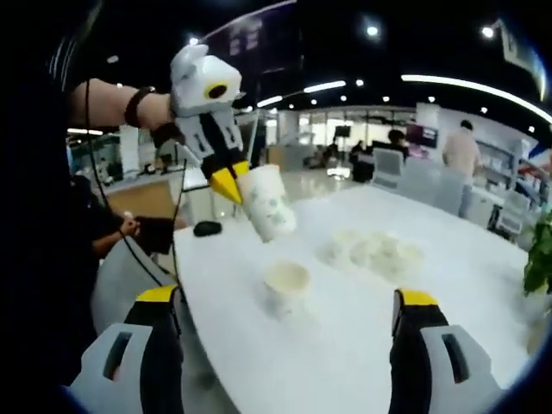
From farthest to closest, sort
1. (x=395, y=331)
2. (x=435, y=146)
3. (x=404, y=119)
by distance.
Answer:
(x=404, y=119) > (x=435, y=146) > (x=395, y=331)

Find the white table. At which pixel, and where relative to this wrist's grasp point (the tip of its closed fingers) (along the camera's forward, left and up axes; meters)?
(336, 363), offset (0.068, -0.066, -0.176)

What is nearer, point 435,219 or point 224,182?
point 224,182

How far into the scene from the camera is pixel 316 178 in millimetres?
5083

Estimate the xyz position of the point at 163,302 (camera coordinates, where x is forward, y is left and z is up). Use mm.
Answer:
(74, 66, -50)

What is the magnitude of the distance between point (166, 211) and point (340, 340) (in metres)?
1.928

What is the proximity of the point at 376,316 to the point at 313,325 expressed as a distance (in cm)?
12.4

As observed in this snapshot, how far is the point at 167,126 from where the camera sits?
0.563ft

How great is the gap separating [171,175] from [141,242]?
107.7 cm

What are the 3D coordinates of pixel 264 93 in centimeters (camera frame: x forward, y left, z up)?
(501.9, 67.6, 375.2)

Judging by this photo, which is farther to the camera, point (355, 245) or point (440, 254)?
point (440, 254)

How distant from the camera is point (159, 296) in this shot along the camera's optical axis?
0.257 ft

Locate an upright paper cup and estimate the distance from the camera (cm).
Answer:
(286, 284), 25.3 cm

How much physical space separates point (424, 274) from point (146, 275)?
0.632 meters

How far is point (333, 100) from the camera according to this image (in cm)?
513.0

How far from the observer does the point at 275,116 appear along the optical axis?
5.672 m

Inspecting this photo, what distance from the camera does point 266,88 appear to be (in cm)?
465.4

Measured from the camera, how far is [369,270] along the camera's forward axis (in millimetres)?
404

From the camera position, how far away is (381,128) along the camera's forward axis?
471.2cm
